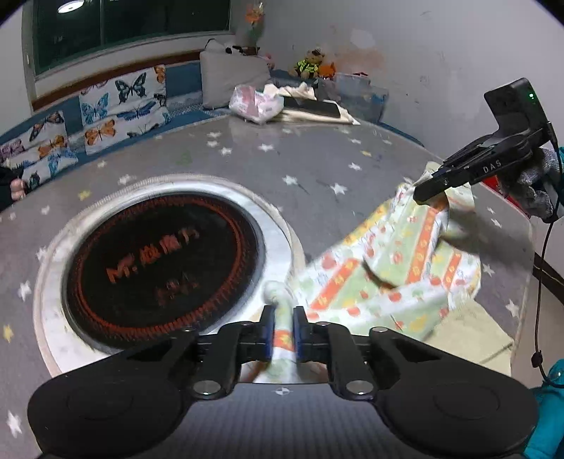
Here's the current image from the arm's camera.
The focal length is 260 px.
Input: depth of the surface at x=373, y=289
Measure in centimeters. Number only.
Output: 20
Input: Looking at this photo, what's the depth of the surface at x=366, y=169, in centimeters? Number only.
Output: 42
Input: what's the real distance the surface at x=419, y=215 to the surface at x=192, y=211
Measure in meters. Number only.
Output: 0.27
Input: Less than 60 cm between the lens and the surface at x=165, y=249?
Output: Yep
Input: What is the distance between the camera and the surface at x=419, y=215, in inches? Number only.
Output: 10
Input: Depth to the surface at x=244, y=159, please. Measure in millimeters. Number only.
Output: 410
